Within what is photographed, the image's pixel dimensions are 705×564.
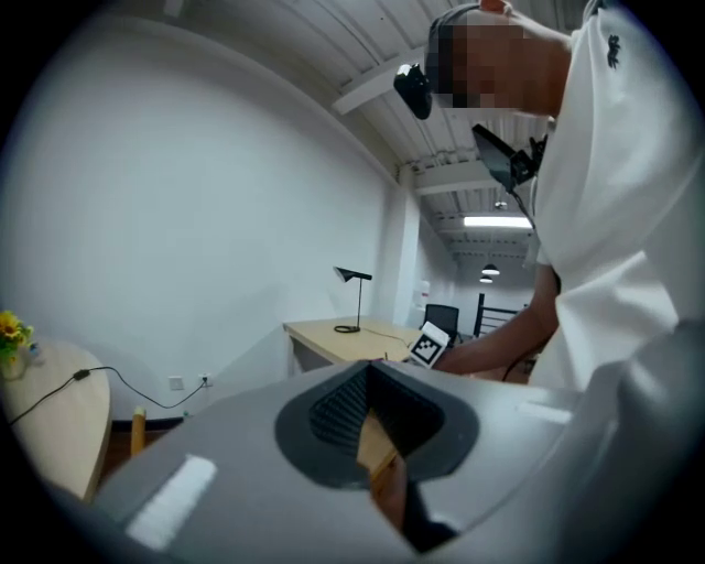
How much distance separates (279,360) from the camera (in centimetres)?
112.2

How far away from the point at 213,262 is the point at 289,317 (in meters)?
0.64

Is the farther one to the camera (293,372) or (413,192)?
(413,192)

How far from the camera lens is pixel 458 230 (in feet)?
11.48

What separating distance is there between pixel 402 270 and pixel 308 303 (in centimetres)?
121.0

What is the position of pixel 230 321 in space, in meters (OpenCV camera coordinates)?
(-0.754, 0.257, 0.867)

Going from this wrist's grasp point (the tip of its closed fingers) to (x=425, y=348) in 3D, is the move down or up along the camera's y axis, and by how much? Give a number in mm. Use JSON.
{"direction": "down", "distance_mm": 105}

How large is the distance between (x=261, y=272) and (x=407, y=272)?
1.68m

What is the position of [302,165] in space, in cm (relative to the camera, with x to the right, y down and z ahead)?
(-39.6, -88.0, 110.6)

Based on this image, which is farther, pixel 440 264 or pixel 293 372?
pixel 440 264

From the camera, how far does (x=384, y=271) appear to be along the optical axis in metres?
2.02

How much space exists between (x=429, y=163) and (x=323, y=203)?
1.70 meters

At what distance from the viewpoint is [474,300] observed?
4.60 meters

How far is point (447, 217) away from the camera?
3398 millimetres

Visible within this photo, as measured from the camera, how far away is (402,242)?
193.3cm

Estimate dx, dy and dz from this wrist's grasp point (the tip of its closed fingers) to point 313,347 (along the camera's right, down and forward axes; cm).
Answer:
(-23.9, 33.8, 78.7)

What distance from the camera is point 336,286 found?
150.2 cm

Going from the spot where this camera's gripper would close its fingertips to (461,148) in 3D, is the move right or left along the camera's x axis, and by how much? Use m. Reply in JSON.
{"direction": "right", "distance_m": 1.257}

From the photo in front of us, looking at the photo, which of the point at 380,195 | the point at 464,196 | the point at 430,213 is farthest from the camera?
the point at 430,213

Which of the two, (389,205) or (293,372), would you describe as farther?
(389,205)

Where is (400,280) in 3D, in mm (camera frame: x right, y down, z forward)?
(563, 11, 1957)

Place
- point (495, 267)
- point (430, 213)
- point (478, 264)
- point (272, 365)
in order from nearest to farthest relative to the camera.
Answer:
point (272, 365) → point (430, 213) → point (495, 267) → point (478, 264)

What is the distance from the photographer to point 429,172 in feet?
6.49

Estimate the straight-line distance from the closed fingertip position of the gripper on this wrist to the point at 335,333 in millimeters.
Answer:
1040

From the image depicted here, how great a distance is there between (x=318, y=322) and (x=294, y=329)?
0.29 meters

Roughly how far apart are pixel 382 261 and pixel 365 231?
0.48 meters

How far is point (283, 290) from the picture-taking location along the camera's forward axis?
1.13 m
